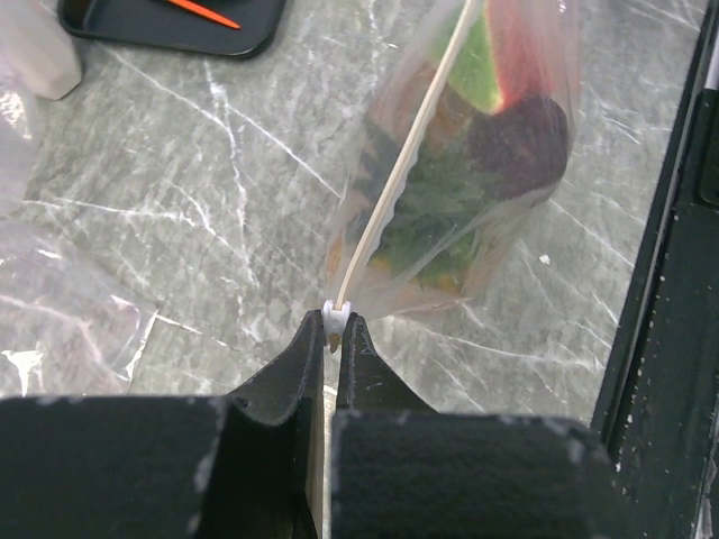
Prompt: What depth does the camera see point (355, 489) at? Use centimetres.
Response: about 3.0 centimetres

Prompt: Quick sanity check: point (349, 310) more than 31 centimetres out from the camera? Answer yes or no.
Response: no

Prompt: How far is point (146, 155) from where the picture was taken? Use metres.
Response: about 0.439 metres

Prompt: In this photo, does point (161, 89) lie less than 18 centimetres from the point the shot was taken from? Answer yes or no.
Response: no

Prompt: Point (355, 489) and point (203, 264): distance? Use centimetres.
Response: about 40.4 centimetres

